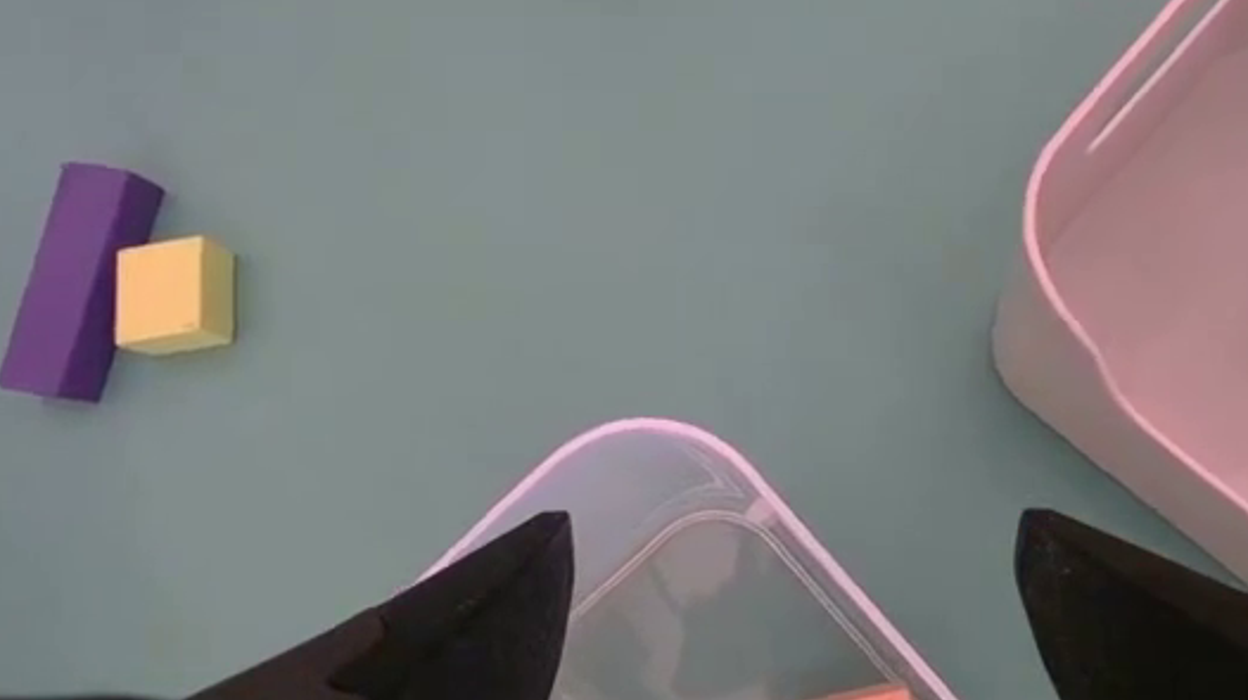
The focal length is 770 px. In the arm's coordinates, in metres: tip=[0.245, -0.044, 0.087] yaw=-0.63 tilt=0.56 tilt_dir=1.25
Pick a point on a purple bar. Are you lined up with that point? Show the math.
Purple bar: at (105, 202)
Spot straight below the gripper: (802, 541)
Error right in the image ≈ -0.225 m
Error up in the image ≈ 0.107 m
Image right, in the arm's axes = (cos(yaw), sin(yaw)) = (cos(-0.63), sin(-0.63)) = (0.808, -0.589)
Image up, in the arm's axes = (-sin(yaw), cos(yaw)) = (0.589, 0.808)
Move = error right × image right + error up × image up = -0.225 × (0.808, -0.589) + 0.107 × (0.589, 0.808) = (-0.119, 0.219) m
Goal = tip + move = (0.245, -0.044) + (-0.119, 0.219) = (0.126, 0.175) m
Length of the move = √((-0.119)² + 0.219²) = 0.249 m
Lined up (within 0.02 m)? 0.249 ≥ 0.02, so no
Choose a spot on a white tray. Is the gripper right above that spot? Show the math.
White tray: at (1206, 169)
Spot straight below the gripper: (802, 541)
Error right in the image ≈ 0.103 m
Error up in the image ≈ 0.098 m
Image right, in the arm's axes = (cos(yaw), sin(yaw)) = (cos(-0.63), sin(-0.63)) = (0.808, -0.589)
Image up, in the arm's axes = (-sin(yaw), cos(yaw)) = (0.589, 0.808)
Move = error right × image right + error up × image up = 0.103 × (0.808, -0.589) + 0.098 × (0.589, 0.808) = (0.141, 0.019) m
Goal = tip + move = (0.245, -0.044) + (0.141, 0.019) = (0.386, -0.025) m
Length of the move = √(0.141² + 0.019²) = 0.142 m
Lined up (within 0.02 m)? 0.142 ≥ 0.02, so no
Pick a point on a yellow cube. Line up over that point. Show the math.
Yellow cube: at (174, 312)
Spot straight below the gripper: (802, 541)
Error right in the image ≈ -0.195 m
Error up in the image ≈ 0.069 m
Image right, in the arm's axes = (cos(yaw), sin(yaw)) = (cos(-0.63), sin(-0.63)) = (0.808, -0.589)
Image up, in the arm's axes = (-sin(yaw), cos(yaw)) = (0.589, 0.808)
Move = error right × image right + error up × image up = -0.195 × (0.808, -0.589) + 0.069 × (0.589, 0.808) = (-0.117, 0.171) m
Goal = tip + move = (0.245, -0.044) + (-0.117, 0.171) = (0.128, 0.127) m
Length of the move = √((-0.117)² + 0.171²) = 0.207 m
Lined up before the move (within 0.02 m)? 0.207 ≥ 0.02, so no
